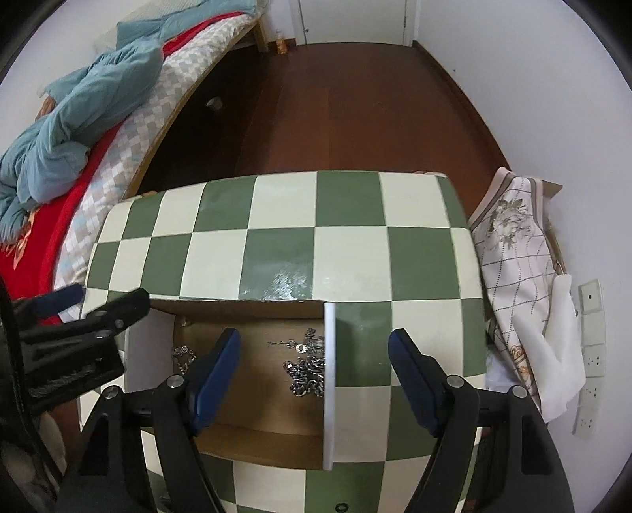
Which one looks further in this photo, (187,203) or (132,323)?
(187,203)

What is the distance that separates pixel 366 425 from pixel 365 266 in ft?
0.52

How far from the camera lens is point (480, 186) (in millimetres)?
773

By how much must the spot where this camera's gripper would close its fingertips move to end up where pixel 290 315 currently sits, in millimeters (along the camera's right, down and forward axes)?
(-22, 3, 75)

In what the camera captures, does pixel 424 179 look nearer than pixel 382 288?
No

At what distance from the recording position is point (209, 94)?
3.827 feet

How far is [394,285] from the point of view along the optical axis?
22.9cm

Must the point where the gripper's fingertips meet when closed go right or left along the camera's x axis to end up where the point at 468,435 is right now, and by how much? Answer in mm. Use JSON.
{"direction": "right", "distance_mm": 38}

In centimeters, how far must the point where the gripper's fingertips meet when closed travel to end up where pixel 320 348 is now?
9.3

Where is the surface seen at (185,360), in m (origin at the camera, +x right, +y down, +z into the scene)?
(-0.138, 0.099, 0.222)

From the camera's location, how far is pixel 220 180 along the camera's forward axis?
29.8cm

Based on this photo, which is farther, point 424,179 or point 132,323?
point 424,179

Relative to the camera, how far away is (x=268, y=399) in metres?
0.20

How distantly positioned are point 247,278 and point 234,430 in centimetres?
15.8

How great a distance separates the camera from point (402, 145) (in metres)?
0.86

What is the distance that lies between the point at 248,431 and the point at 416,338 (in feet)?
0.61

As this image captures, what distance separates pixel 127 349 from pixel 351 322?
0.21 meters

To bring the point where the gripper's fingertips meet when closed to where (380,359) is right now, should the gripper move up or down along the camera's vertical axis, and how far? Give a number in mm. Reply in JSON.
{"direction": "down", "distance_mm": 48}

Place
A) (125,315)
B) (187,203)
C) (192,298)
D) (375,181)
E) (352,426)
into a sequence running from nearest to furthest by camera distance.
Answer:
(125,315), (352,426), (192,298), (375,181), (187,203)

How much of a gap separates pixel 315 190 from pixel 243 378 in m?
0.22

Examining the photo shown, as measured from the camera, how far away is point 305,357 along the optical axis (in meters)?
0.21

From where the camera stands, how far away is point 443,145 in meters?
0.85

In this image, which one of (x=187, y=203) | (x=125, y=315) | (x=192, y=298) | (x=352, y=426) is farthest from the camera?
(x=187, y=203)

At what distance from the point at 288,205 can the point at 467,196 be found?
2.651ft

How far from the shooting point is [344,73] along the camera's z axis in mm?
1102

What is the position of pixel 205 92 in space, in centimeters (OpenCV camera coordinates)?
(-72.2, -117.5, 118.7)

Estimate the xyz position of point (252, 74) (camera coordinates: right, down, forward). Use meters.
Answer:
(-0.412, -1.290, 1.203)
